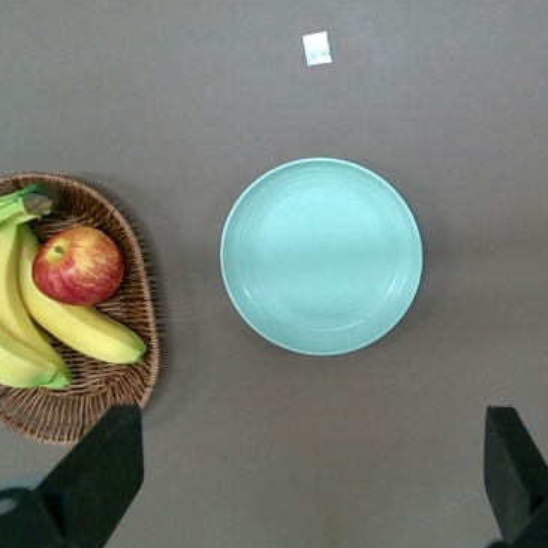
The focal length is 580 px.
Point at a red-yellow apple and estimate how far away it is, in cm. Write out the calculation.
Position in the image: (80, 264)
Edge pixels: (49, 297), (109, 238)
Apparent size = √((109 − 49)² + (297 − 238)²) = 84 px
Physical size ≈ 7.3 cm
Distance = focal length × physical size ÷ apparent size = 580 × 7.3 ÷ 84 = 50.4 cm
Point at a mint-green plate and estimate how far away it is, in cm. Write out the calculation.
Position in the image: (322, 256)
Edge pixels: (220, 256), (421, 256)
Apparent size = 421 − 220 = 201 px
Physical size ≈ 19.7 cm
Distance = focal length × physical size ÷ apparent size = 580 × 19.7 ÷ 201 = 56.8 cm
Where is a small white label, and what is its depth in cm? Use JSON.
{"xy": [315, 42], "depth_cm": 56.5}
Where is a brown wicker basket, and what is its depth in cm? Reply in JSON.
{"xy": [45, 416], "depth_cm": 60.2}
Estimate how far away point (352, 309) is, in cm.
59.1
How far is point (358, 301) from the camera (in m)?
0.590
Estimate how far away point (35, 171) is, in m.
0.587
